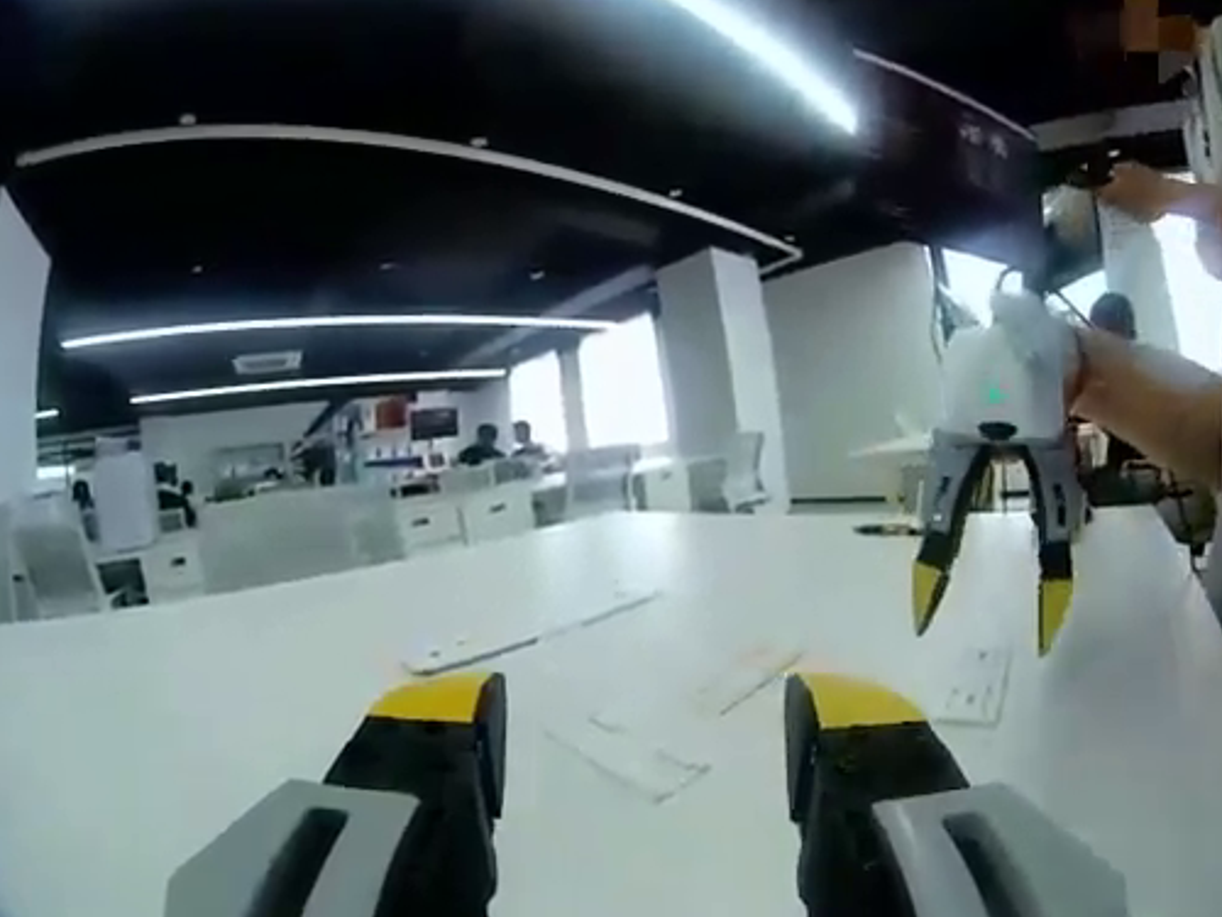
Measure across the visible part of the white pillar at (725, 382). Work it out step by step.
Actual size ≈ 92.1 cm
Edges: (668, 391), (775, 375)
Size in pixels = sqrt((775 - 668)^2 + (391 - 375)^2) = 108 px
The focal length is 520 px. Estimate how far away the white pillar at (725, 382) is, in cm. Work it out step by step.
Distance from the camera = focal length * actual size / size in pixels = 520 * 92.1 / 108 = 443.4 cm
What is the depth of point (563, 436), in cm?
547.4
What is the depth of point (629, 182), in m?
3.151
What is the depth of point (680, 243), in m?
4.204
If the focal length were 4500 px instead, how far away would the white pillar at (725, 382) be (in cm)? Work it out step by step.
Distance from the camera = focal length * actual size / size in pixels = 4500 * 92.1 / 108 = 3837.5 cm
